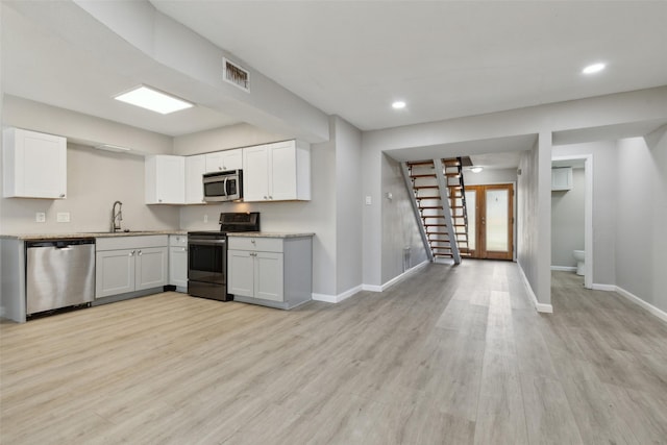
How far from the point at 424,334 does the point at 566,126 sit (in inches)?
113

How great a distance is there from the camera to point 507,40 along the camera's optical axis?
98.1 inches

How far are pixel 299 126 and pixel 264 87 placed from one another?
627 mm

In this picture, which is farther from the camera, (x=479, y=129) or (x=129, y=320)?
(x=479, y=129)

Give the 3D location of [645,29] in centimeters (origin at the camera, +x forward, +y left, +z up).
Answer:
(236, -233, 144)

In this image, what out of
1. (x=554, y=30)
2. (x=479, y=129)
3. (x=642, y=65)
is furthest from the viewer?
(x=479, y=129)

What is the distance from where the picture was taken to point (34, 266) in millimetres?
3369

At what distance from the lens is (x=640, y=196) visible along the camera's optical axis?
13.2 feet

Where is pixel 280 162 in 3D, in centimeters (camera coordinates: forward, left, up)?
(423, 70, 81)

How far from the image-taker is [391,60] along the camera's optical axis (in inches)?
111

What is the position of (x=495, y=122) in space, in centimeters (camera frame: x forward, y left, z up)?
(397, -203, 125)

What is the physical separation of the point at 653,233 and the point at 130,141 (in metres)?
6.94

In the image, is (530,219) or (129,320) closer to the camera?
(129,320)

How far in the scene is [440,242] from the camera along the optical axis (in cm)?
779

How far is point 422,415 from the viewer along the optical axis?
5.96 ft

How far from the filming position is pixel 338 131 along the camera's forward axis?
13.8 ft

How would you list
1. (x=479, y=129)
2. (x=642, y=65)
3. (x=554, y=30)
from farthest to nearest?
(x=479, y=129)
(x=642, y=65)
(x=554, y=30)

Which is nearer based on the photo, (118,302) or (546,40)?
(546,40)

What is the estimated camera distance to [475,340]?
287 centimetres

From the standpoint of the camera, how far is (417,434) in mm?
1665

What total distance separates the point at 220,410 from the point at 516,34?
10.9 feet

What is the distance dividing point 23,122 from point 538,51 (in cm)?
537

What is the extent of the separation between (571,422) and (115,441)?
2.42 m
